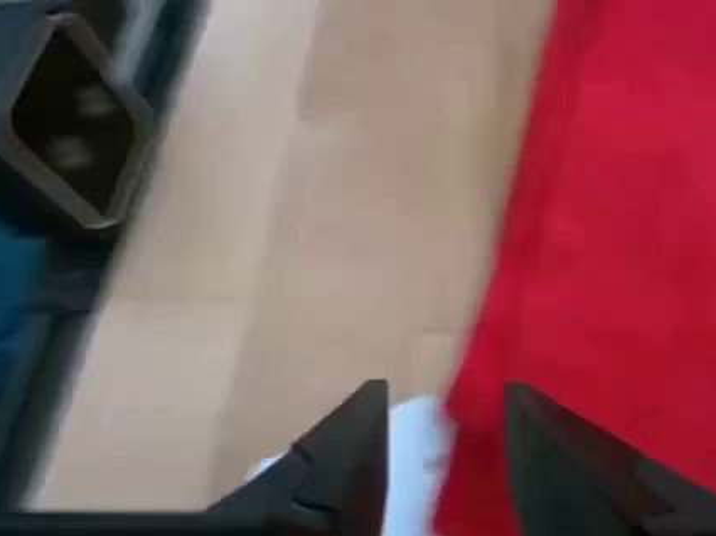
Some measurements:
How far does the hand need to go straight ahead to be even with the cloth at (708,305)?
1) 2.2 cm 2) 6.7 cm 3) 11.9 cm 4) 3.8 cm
4

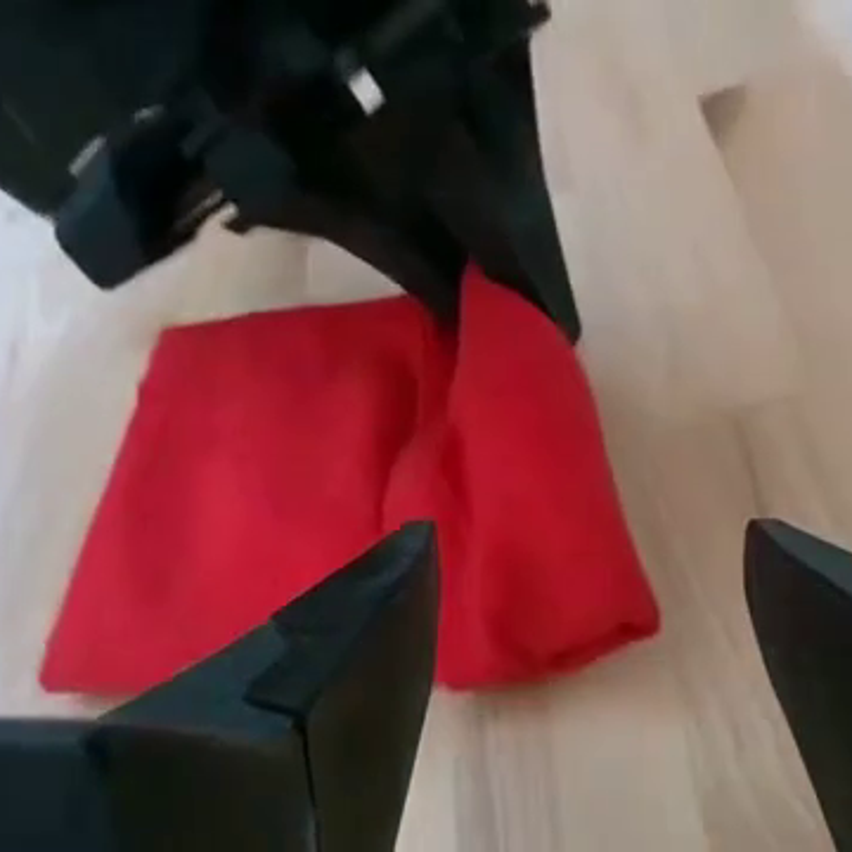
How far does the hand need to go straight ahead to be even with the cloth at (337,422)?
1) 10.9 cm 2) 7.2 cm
1

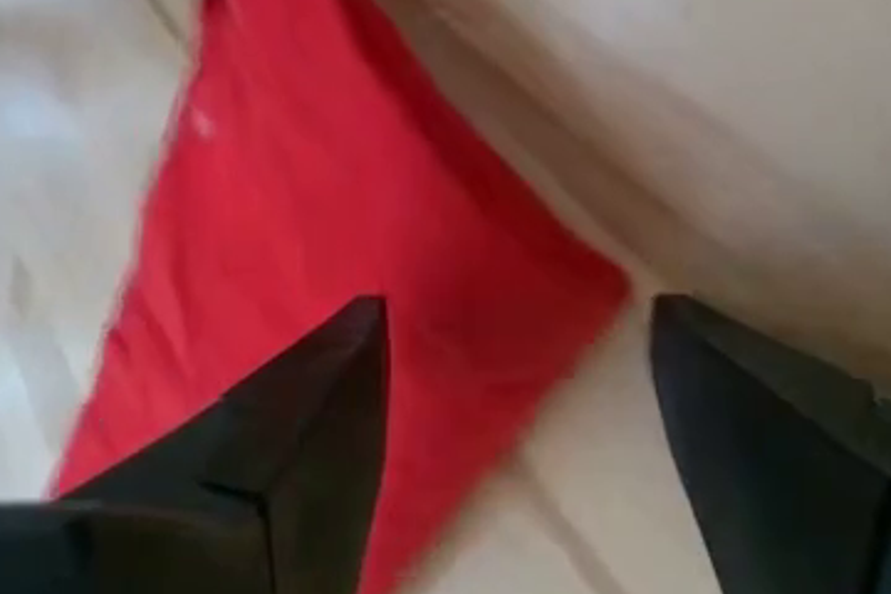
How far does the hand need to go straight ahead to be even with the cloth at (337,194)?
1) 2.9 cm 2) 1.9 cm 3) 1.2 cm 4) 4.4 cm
4

